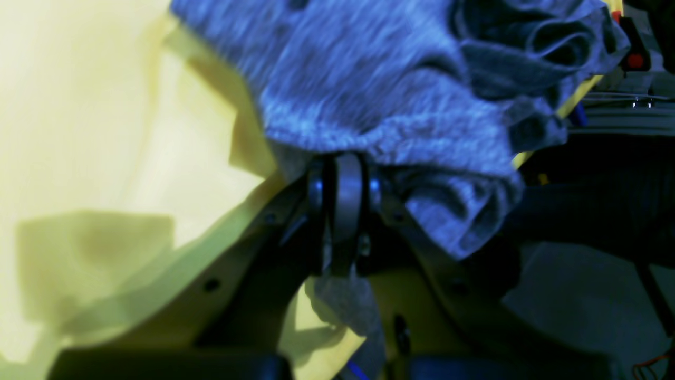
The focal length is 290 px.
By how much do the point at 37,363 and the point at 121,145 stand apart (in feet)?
0.263

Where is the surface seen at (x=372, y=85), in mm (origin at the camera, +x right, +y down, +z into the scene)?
(13, -47, 124)

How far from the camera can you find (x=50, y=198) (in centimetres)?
9.1

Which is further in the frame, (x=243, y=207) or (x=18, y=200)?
(x=243, y=207)

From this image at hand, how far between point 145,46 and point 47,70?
29mm

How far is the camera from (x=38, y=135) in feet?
0.288

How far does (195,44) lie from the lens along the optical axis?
112mm

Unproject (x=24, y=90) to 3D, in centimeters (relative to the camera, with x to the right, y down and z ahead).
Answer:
(-9.7, -3.1, 8.5)

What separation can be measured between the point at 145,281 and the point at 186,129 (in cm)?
6.2

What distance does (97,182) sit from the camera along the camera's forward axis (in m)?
0.098

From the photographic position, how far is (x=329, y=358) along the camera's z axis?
6.91 inches

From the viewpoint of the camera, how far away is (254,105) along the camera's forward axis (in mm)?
126

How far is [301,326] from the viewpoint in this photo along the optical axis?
16.0cm

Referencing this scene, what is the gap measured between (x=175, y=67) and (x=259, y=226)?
75mm

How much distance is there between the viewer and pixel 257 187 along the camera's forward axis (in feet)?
0.439

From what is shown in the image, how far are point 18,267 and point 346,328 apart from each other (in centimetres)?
15.1

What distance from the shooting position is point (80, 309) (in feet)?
0.333

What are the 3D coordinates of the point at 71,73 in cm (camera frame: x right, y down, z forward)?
(-8.7, -3.8, 9.1)

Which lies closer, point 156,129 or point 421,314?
point 421,314

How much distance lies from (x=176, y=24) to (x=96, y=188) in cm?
6.7
